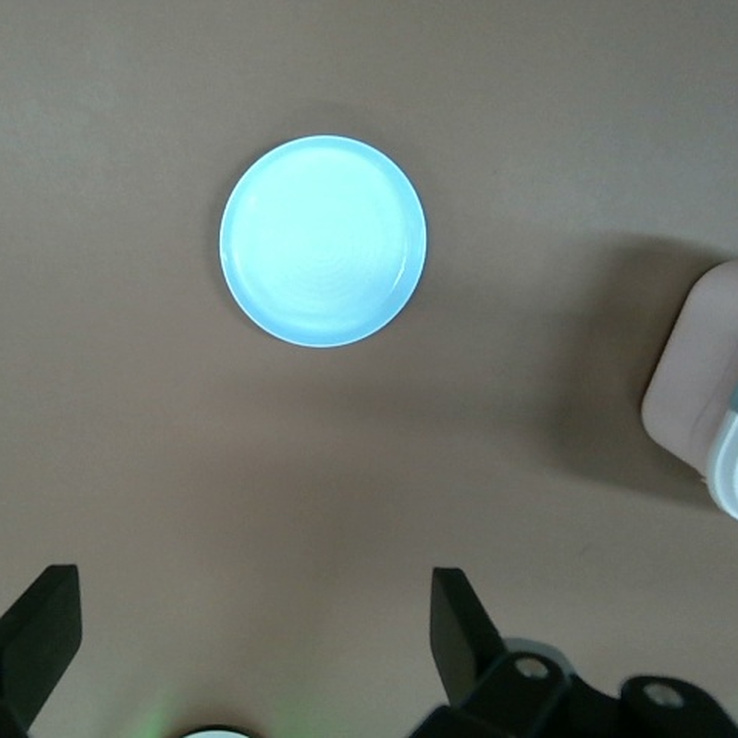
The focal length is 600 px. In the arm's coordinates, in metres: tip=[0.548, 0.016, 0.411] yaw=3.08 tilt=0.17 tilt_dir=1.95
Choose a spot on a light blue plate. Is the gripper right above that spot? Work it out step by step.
Light blue plate: at (323, 234)
Where the gripper would land: (250, 338)
Error right in the image ≈ 0.070 m
Error up in the image ≈ 0.096 m
Image right, in the arm's axes = (cos(yaw), sin(yaw)) = (cos(3.08), sin(3.08)) = (-0.998, 0.062)
Image up, in the arm's axes = (-sin(yaw), cos(yaw)) = (-0.062, -0.998)
Move = error right × image right + error up × image up = 0.070 × (-0.998, 0.062) + 0.096 × (-0.062, -0.998) = (-0.076, -0.091) m
Goal = tip + move = (0.548, 0.016) + (-0.076, -0.091) = (0.472, -0.075) m
Length of the move = √((-0.076)² + (-0.091)²) = 0.119 m
Lined up (within 0.02 m)? 0.119 ≥ 0.02, so no
